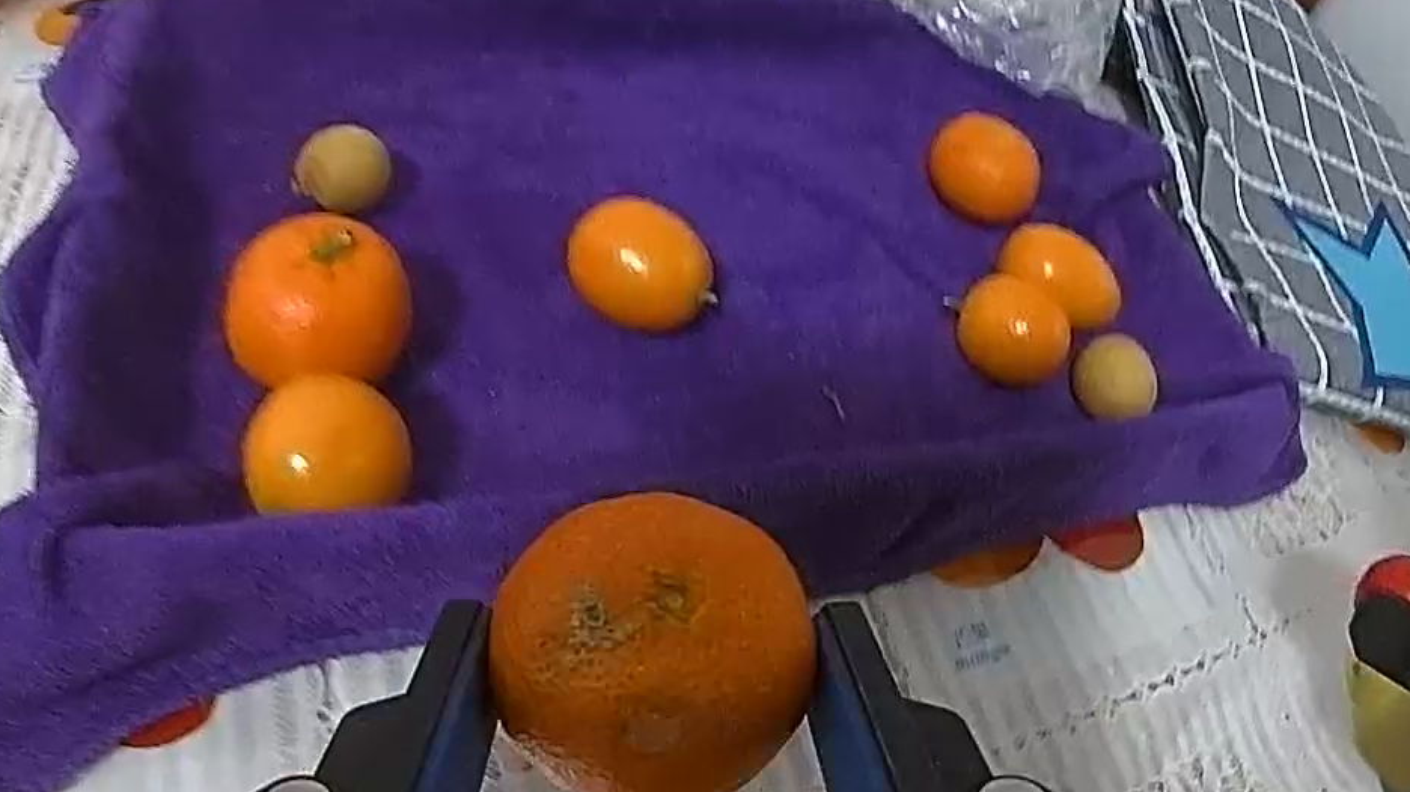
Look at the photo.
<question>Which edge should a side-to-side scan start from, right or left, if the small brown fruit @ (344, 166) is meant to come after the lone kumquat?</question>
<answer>right</answer>
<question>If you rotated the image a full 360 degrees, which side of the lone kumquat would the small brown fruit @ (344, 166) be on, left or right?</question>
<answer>left</answer>
